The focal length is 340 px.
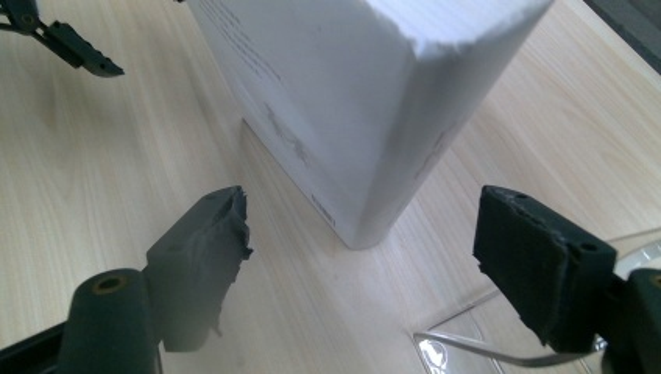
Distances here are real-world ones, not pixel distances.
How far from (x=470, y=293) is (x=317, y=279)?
0.111 metres

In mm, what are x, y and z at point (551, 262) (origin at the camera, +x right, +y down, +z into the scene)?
(45, 15, 68)

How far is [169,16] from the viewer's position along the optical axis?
13.15 inches

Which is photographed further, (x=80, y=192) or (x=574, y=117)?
(x=574, y=117)

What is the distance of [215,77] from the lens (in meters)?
0.310

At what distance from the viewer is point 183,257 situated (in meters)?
0.065

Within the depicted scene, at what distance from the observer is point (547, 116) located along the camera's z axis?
0.983 ft

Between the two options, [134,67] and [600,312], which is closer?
[600,312]

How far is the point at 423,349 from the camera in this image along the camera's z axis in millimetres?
230

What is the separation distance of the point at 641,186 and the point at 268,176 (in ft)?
1.002

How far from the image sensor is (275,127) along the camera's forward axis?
202mm

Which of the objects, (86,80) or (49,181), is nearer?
(49,181)

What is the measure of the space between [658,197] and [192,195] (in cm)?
37.5

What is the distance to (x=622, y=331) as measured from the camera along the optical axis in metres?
0.061

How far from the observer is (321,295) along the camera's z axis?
0.242 m

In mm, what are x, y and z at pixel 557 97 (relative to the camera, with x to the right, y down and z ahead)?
(208, -82, 307)

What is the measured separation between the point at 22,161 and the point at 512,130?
0.409 m
